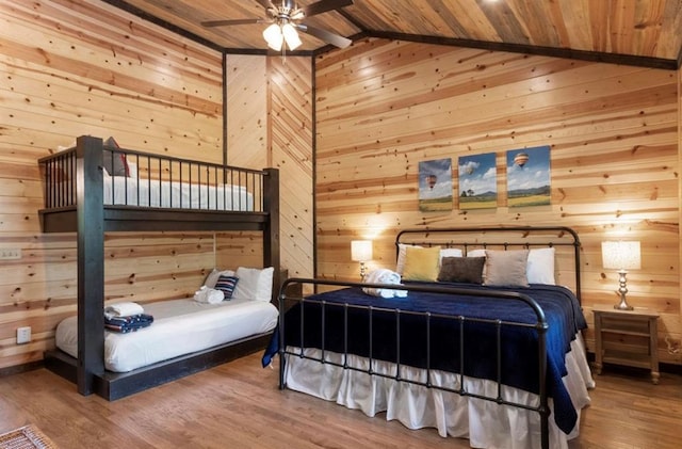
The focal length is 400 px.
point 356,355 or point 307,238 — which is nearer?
point 356,355

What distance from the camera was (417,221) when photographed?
4500 millimetres

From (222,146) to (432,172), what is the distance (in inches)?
111

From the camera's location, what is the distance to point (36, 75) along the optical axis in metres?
3.67

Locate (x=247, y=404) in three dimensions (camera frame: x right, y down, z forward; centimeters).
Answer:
(-65, 125, 274)

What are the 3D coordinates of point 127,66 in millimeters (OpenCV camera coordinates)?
(-2358, -1741, 4371)

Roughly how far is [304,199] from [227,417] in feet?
10.2

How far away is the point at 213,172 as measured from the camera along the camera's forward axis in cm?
522

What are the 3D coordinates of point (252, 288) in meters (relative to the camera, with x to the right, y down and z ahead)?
(-0.97, 0.69, 4.30)

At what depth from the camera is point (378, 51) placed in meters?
4.84

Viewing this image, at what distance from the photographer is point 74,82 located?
394 centimetres

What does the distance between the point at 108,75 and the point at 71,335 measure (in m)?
2.67

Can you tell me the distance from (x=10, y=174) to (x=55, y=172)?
35cm

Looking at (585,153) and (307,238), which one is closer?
(585,153)

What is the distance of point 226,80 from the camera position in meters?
5.36

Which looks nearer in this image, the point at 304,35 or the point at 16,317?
the point at 16,317

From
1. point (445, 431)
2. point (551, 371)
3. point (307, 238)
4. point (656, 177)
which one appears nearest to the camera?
point (551, 371)

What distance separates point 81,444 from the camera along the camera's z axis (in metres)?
2.25

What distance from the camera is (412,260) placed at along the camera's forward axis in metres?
3.92

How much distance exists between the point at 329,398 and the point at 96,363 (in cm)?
179

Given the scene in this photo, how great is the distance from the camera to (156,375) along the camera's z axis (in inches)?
122

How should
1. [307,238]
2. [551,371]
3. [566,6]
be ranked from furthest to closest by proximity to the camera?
[307,238] → [566,6] → [551,371]

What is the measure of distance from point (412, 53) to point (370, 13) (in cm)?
66
